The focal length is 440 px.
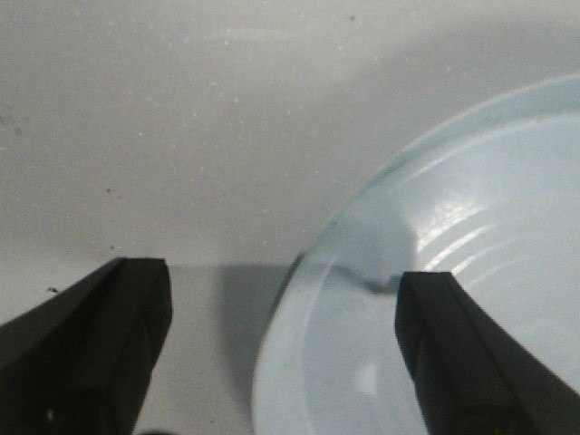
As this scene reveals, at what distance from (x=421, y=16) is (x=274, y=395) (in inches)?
4.71

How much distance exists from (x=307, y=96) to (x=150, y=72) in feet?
0.135

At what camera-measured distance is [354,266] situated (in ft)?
0.433

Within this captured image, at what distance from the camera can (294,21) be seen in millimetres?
114

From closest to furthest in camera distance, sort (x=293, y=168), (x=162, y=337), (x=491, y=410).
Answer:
1. (x=491, y=410)
2. (x=162, y=337)
3. (x=293, y=168)

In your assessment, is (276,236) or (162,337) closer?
(162,337)

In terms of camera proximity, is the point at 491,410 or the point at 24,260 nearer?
the point at 491,410

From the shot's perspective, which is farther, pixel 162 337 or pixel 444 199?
pixel 444 199

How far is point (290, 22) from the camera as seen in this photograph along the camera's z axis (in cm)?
11.4

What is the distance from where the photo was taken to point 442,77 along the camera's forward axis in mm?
119

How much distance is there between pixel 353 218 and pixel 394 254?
1.7cm

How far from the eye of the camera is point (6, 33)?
0.112 meters

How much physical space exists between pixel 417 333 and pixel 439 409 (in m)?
0.018

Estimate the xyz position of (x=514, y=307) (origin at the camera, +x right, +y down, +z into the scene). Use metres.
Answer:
(0.068, 0.034, 0.137)

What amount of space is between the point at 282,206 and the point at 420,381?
0.057 m

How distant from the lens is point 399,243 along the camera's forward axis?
0.130m

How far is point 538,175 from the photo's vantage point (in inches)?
5.00

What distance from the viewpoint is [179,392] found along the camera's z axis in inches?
5.56

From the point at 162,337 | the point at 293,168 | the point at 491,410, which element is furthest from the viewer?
the point at 293,168

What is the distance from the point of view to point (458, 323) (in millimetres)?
90

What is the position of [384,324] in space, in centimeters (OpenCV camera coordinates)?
(2.9, 3.9, 13.8)

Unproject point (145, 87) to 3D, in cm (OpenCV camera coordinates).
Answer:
(-3.8, -2.9, 11.6)

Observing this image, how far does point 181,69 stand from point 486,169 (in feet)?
0.287
